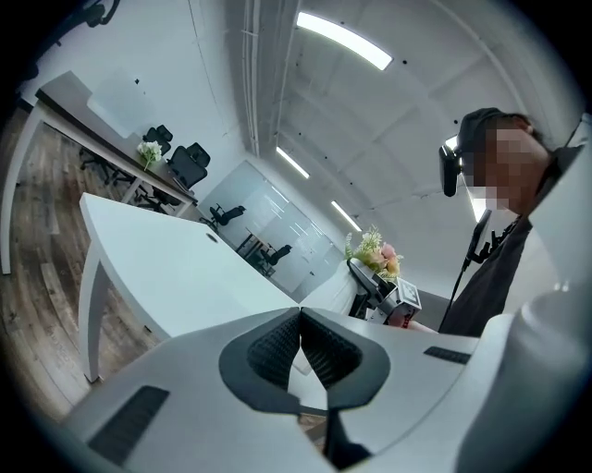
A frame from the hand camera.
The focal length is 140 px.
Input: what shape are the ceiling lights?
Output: They're long, narrow strips.
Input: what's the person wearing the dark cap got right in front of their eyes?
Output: a dark headset or visor
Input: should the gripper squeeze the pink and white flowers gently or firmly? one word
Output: Gently.
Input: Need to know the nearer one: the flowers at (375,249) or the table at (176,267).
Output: Of the table at (176,267) and the flowers at (375,249), the one nearer the lens is the table.
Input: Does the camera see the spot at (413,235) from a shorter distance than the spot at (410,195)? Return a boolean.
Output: False
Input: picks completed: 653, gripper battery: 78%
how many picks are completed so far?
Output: 653 picks have been completed so far.
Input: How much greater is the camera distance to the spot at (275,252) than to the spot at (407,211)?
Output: In this image, the spot at (275,252) is behind the spot at (407,211) by roughly 4.3 ft.
